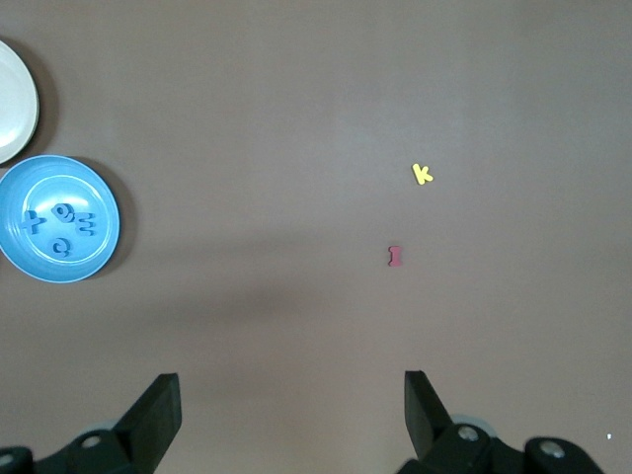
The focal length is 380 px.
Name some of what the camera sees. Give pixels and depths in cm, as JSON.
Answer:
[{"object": "blue plate", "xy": [94, 252], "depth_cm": 61.4}]

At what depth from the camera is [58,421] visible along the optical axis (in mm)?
659

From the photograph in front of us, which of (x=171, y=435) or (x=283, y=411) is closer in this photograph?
(x=171, y=435)

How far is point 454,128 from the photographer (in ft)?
1.939

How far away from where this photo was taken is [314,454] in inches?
26.12

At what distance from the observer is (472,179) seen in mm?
601

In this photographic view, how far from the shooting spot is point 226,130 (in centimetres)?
59.5

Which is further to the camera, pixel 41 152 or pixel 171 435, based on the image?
pixel 41 152

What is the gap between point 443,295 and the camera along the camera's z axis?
0.625m

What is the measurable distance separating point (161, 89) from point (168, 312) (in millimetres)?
357

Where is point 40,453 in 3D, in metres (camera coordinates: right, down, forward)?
(-0.487, 0.379, 0.667)

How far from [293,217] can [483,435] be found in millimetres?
522

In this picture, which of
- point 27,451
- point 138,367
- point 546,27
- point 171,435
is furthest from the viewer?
point 138,367

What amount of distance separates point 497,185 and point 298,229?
322 millimetres

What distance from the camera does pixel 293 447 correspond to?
2.172 ft

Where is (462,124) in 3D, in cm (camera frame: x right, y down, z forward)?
(22.4, -17.7, 59.0)

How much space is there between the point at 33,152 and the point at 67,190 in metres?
0.080

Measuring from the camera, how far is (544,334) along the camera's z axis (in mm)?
632
